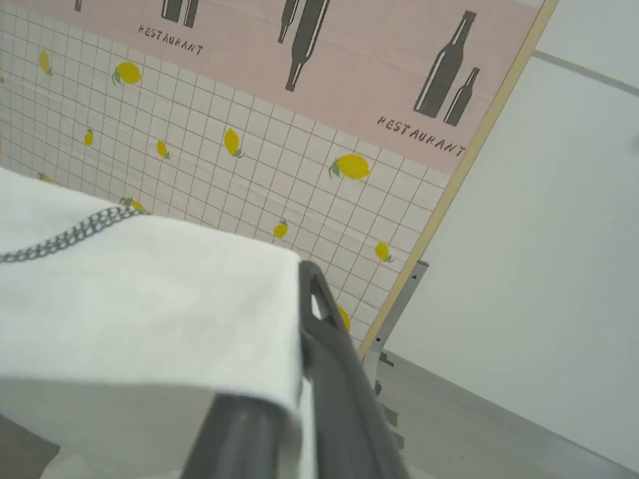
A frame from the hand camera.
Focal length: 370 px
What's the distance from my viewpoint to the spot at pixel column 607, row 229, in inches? About 33.7 inches
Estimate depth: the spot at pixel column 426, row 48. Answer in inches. About 27.1 inches
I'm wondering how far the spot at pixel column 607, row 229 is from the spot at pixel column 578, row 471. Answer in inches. About 26.8 inches
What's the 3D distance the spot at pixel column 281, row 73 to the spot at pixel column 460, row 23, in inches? About 13.6 inches
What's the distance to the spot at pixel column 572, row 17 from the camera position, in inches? About 30.0 inches
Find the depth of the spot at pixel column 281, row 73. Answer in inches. About 30.1 inches
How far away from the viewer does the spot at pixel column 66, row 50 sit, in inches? About 34.2 inches
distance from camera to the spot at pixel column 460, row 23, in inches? About 26.2 inches
